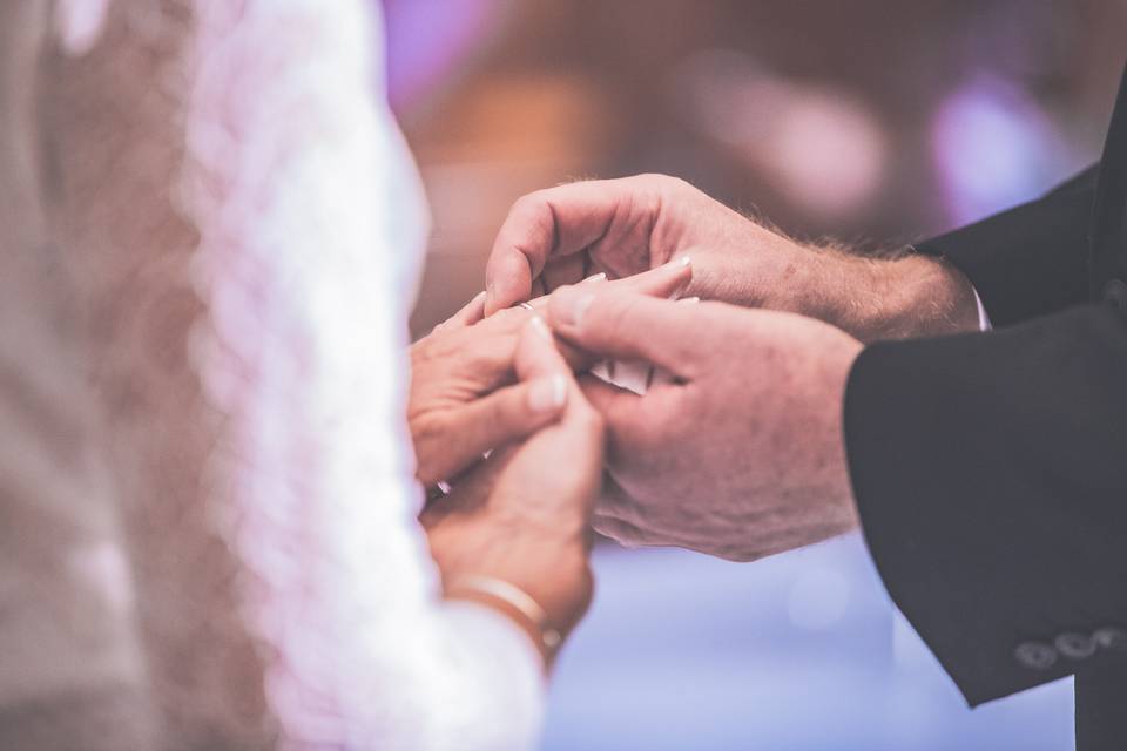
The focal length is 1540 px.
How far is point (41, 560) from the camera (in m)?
0.62
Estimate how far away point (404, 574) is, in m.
0.61
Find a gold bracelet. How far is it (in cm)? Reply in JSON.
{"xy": [513, 602], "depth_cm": 68.6}
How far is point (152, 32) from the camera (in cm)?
59.0
